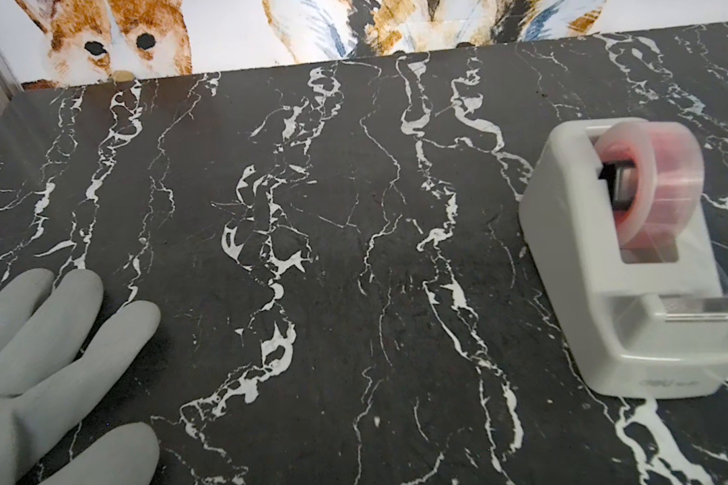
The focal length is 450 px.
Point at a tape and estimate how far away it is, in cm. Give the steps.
Location: (654, 144)
Endpoints: (640, 121), (671, 243)
Span in pixels = √((671 - 640)² + (243 - 121)²) = 126 px
Actual span ≈ 4.8 cm
Distance = focal length · actual span / span in pixels = 450 · 4.8 / 126 = 17.1 cm
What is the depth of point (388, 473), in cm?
17.6
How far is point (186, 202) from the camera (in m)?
0.287
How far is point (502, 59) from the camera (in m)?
0.357
